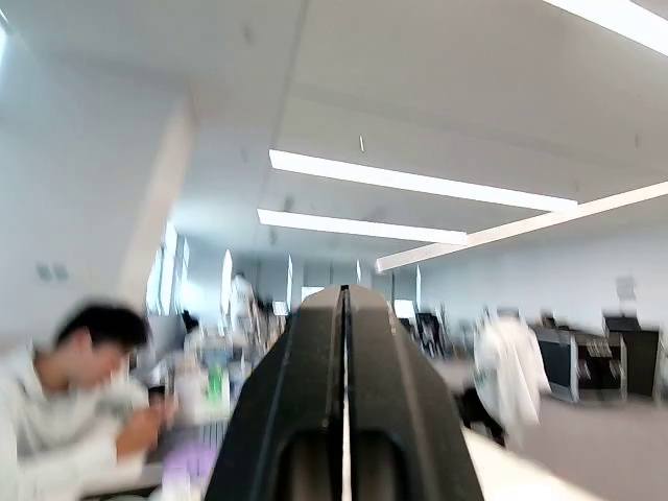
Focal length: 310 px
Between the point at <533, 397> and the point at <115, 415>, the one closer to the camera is the point at <115, 415>.
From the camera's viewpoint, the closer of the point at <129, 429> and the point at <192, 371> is the point at <129, 429>.
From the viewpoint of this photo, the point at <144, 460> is 32 inches away.
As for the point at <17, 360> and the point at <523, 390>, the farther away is the point at <523, 390>.
